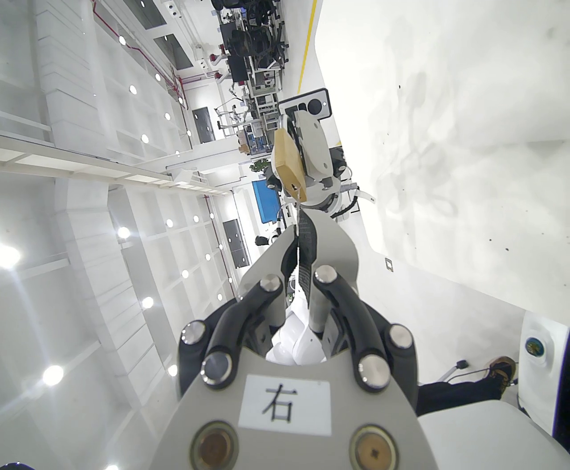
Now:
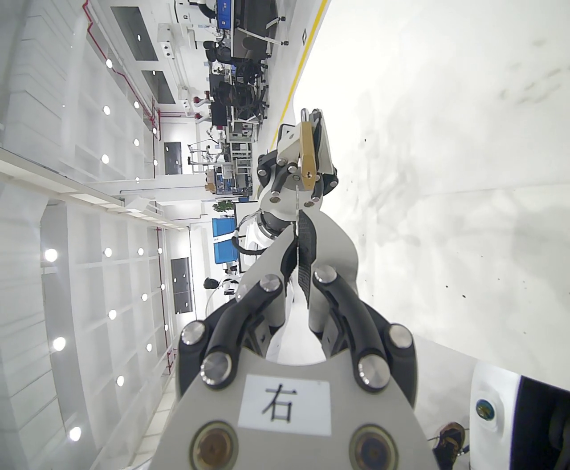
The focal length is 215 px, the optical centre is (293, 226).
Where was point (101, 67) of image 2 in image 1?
[116, 47]
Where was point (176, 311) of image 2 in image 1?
[236, 266]
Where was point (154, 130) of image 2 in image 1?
[180, 99]
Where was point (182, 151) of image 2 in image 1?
[211, 116]
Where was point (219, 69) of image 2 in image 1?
[228, 15]
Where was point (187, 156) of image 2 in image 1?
[216, 120]
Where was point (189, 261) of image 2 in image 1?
[239, 222]
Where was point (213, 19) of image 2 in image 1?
out of view
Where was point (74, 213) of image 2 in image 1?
[133, 194]
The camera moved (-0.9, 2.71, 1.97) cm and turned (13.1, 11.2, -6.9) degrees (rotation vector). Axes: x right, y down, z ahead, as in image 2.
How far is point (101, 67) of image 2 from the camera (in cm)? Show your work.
Same point in image 1: (116, 47)
Lens distortion: too large to triangulate
Estimated depth ~ 390.0 cm
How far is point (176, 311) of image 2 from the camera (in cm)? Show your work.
Same point in image 1: (236, 266)
Lens distortion: too large to triangulate
Estimated depth ~ 571.7 cm
